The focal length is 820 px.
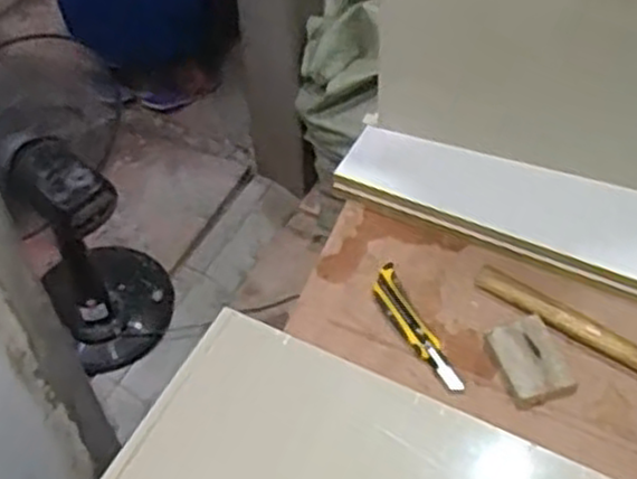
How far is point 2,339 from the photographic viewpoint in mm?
1065

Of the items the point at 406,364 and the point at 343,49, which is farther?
the point at 343,49

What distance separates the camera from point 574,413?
97.8cm

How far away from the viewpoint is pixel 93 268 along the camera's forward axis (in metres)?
1.473

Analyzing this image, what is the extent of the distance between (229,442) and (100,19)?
1.062 meters

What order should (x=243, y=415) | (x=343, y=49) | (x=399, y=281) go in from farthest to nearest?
(x=343, y=49), (x=399, y=281), (x=243, y=415)

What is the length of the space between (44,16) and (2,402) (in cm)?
154.5

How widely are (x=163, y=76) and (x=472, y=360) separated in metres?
1.145

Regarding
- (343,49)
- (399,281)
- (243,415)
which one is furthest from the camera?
(343,49)

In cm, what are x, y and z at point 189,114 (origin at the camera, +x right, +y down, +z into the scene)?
(-30.9, -29.8, 196.4)

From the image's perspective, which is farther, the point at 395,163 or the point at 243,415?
the point at 395,163

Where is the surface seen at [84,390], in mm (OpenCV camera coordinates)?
(-377, 242, 1314)

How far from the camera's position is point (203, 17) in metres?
1.834

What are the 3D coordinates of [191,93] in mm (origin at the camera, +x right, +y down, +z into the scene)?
(-303, -348, 1960)

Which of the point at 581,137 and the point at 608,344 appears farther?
the point at 581,137

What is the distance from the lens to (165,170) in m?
1.876

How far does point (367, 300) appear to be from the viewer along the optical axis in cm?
109.4

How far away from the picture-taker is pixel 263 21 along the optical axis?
5.023 feet

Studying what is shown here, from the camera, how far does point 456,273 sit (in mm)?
1116

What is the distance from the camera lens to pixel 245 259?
1761 millimetres

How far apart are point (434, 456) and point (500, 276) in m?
0.255

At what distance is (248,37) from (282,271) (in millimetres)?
485

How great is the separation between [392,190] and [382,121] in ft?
0.393
